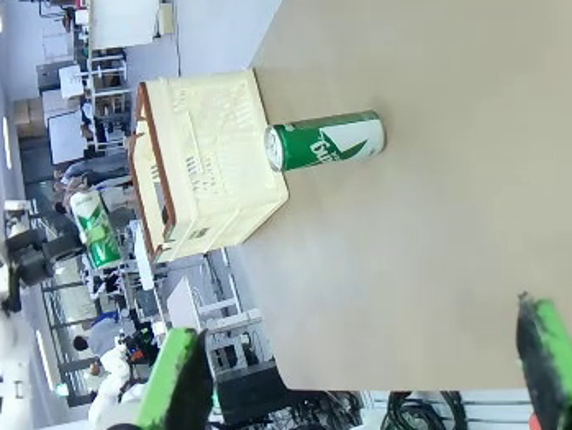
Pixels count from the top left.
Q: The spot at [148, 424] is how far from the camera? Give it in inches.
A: 4.2
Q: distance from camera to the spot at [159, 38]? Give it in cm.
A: 510.8
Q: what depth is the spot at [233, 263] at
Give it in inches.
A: 180.6
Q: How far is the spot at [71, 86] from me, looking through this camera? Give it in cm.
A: 520.4
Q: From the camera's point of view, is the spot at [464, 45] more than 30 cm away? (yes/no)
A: Yes
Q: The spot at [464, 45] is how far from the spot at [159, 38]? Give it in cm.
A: 498.7
